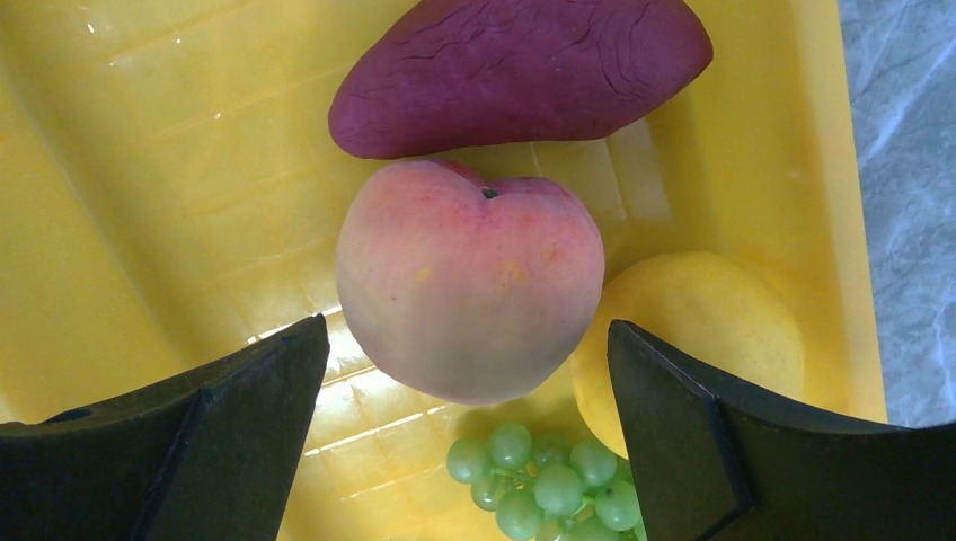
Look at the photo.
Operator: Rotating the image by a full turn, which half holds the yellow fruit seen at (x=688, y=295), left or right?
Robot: right
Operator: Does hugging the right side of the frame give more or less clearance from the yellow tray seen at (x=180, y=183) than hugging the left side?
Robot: more
